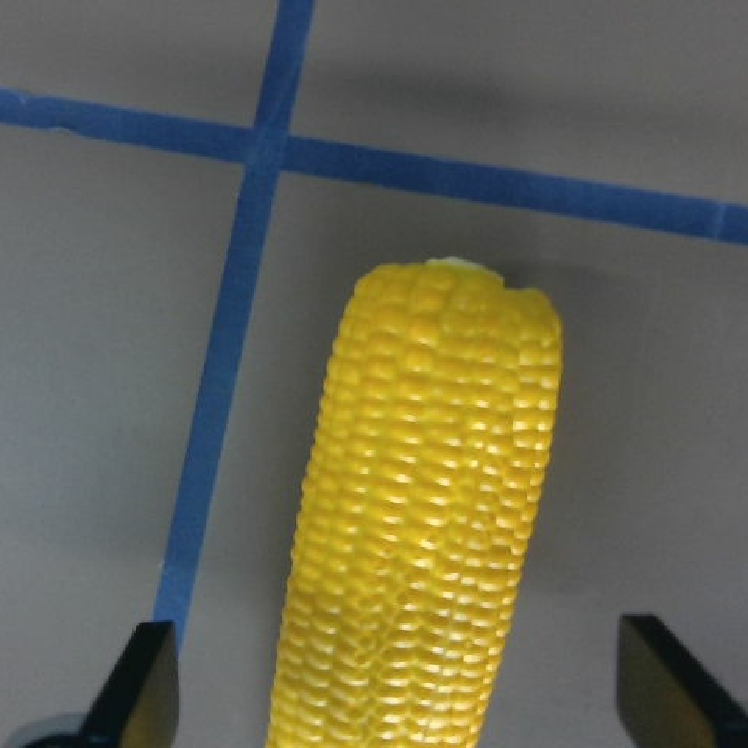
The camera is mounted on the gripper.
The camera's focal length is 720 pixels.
the corn @ (432, 499) lateral offset from jaws (millimetres; positive means right) = +7
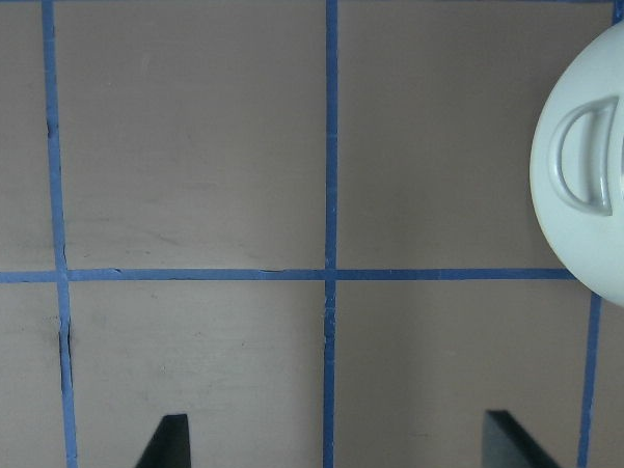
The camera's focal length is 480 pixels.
the pot side handle @ (582, 172) lateral offset from jaws (millimetres; use signs: + is right) = +177
